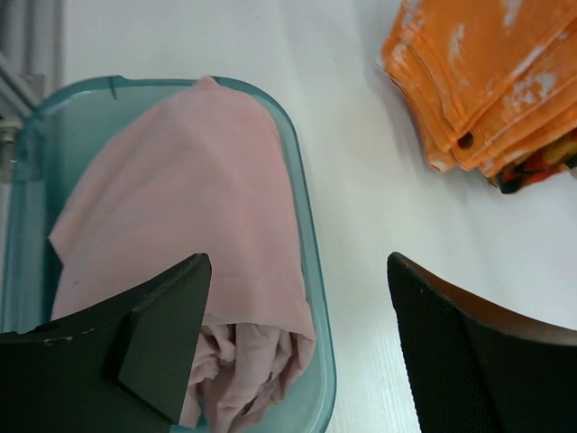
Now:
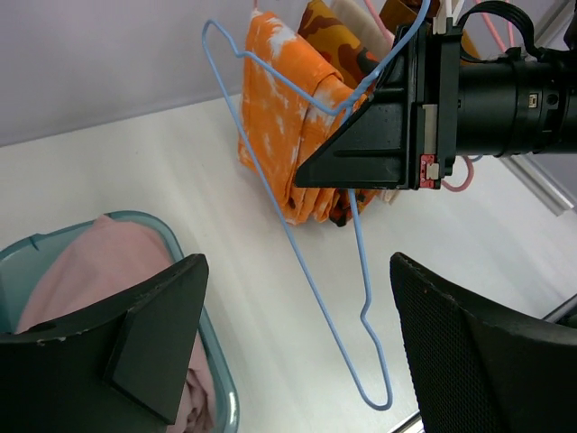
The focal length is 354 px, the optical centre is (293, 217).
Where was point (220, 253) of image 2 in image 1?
[331, 178]
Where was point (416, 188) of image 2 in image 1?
moved
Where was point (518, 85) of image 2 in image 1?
moved
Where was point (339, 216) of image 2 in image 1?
[508, 179]
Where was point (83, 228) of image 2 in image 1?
[178, 87]
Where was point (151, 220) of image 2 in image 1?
[268, 104]
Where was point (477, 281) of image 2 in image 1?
out of view
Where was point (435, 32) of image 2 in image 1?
moved
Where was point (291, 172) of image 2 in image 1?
[500, 92]
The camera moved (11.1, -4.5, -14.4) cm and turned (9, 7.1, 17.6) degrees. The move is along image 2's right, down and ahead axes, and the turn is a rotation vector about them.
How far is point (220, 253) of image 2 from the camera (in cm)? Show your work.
Match in image 1: (331, 178)
Lens distortion: small
Corrected for the turn = (331, 178) rotated by (-9, -7.1, -17.6) degrees = (283, 230)
Parallax in x = 283 − 220 = 63 px
Pixels from centre = 283 − 293 = -10 px
Depth = (focal length × move right − pixels from centre × move ahead) / parallax = (354 × 11.1 − (-10) × (-14.4)) / 63 = (3929.4 − 144) / 63 = 3785.4 / 63 = 60.1 cm
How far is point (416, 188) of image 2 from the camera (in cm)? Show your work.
Match in image 1: it moved, so can't triangulate
Depth by eye ≈ 21.6 cm
